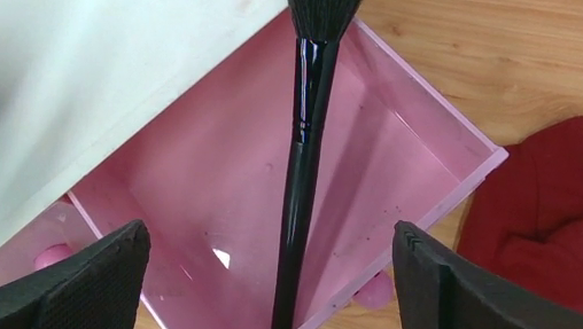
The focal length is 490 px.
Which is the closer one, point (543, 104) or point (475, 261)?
point (475, 261)

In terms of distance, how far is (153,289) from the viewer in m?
0.21

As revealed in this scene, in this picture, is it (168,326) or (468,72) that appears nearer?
(168,326)

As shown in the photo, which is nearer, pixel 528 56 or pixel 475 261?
pixel 475 261

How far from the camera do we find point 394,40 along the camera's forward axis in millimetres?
458

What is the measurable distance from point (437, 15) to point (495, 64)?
7.0 centimetres

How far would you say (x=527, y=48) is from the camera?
432mm

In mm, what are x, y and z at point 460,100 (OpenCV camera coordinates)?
(148, -56, 433)

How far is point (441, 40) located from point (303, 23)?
0.927ft

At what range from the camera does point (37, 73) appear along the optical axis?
235mm

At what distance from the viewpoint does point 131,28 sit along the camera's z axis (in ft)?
0.76

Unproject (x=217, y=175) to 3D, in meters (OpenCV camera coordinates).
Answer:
(-0.042, 0.007, 0.284)

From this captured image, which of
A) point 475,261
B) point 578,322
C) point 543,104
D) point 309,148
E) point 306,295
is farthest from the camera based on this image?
point 543,104

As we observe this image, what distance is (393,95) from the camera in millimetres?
250

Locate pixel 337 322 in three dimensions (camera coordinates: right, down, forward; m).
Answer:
(0.039, 0.131, 0.409)

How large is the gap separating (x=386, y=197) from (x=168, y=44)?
13.4 cm

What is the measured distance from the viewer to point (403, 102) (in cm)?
24.4

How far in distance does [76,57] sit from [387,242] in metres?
0.18

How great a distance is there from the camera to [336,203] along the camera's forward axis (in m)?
0.27

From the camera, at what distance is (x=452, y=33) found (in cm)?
44.8

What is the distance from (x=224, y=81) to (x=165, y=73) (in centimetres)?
7.2

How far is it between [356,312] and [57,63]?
0.964 ft

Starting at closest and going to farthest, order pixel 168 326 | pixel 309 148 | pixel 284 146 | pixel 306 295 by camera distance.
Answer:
pixel 168 326 < pixel 309 148 < pixel 306 295 < pixel 284 146
